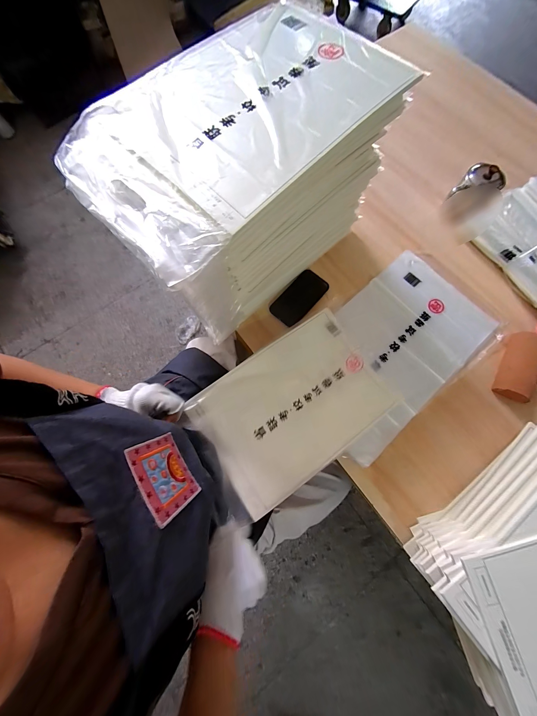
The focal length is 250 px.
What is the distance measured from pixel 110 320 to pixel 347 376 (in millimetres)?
1505

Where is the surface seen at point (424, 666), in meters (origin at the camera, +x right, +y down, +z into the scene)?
(0.653, 1.289, 1.050)

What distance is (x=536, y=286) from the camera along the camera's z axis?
0.58 m

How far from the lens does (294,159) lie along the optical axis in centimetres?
31.2

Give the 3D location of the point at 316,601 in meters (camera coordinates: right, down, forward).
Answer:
(0.221, 1.108, 1.144)

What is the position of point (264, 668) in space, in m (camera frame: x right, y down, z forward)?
(-0.018, 1.336, 1.079)

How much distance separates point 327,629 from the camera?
110.8 centimetres

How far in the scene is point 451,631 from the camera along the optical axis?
1.07m

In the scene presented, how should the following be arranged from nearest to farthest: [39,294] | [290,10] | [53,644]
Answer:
1. [53,644]
2. [290,10]
3. [39,294]

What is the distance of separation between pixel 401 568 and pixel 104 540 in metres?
1.48

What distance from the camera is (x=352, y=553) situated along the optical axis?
3.881 feet

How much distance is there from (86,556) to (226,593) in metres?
0.23

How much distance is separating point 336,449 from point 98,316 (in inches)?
63.71

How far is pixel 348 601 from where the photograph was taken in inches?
44.57

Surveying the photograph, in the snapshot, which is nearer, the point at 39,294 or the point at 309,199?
the point at 309,199

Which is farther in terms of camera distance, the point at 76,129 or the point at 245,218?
the point at 76,129

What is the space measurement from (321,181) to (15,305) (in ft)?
6.57

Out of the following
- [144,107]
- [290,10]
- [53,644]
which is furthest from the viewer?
[290,10]

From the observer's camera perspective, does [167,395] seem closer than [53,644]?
No

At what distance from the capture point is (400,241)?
2.144 feet

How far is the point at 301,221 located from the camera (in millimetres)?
456

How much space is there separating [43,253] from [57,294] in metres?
0.31

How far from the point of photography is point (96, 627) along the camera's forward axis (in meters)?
0.16
